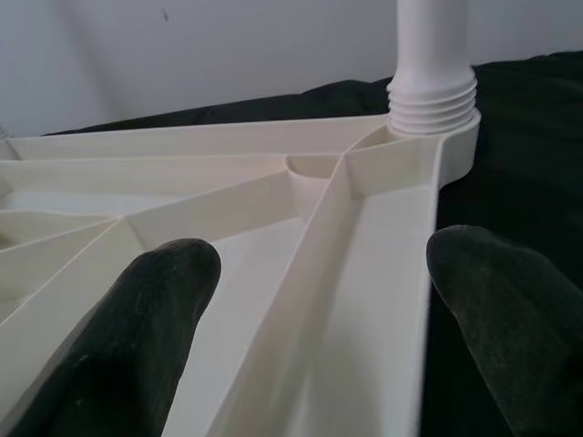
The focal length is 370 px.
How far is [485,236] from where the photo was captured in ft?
0.271

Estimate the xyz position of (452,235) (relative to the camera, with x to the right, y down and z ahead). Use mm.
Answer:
(40, 5, 91)

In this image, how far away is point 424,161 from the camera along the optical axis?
233 mm

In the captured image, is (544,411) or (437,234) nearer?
(544,411)

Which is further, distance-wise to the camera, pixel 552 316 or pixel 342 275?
pixel 342 275

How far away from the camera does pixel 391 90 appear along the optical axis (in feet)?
0.795

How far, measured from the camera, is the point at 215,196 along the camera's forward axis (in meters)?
0.245

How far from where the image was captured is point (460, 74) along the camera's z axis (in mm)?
221

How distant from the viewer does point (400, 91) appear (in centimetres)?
23.4

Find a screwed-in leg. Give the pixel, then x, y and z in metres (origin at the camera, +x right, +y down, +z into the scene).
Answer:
(431,55), at (0.083, -0.095, 0.217)

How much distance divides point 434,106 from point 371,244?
0.302 feet

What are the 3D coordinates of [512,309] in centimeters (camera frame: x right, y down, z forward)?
(4.0, 1.7, 6.7)

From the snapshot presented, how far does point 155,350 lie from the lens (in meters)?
0.065

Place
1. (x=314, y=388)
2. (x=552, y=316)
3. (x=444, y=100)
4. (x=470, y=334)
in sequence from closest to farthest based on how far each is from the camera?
(x=552, y=316)
(x=470, y=334)
(x=314, y=388)
(x=444, y=100)

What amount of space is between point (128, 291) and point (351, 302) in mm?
128

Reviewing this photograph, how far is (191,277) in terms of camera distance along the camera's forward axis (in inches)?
3.27

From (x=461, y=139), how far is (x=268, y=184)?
125 millimetres

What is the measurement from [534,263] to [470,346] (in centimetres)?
2.5
